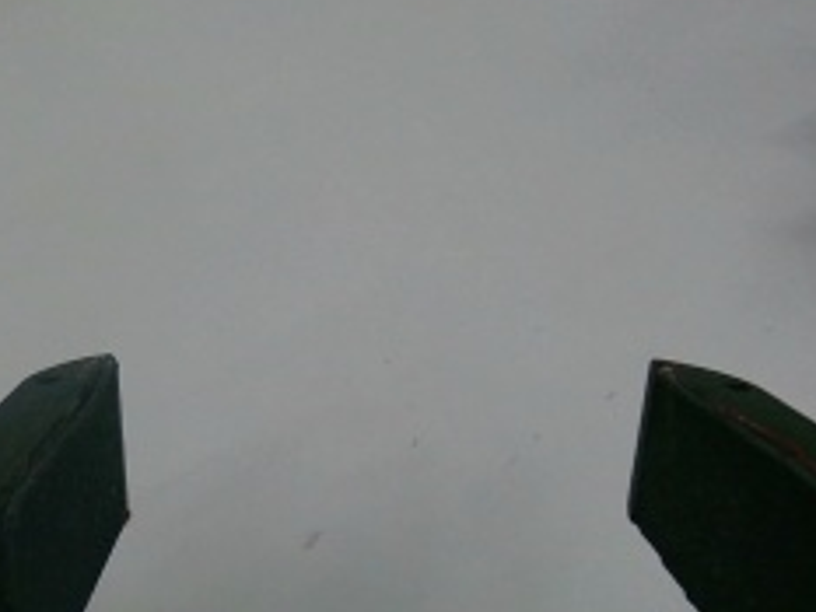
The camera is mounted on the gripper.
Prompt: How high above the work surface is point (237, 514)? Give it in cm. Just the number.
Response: 0.0

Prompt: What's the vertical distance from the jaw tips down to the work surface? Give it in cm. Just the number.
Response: 6.4

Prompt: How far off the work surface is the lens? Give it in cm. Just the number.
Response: 15.7

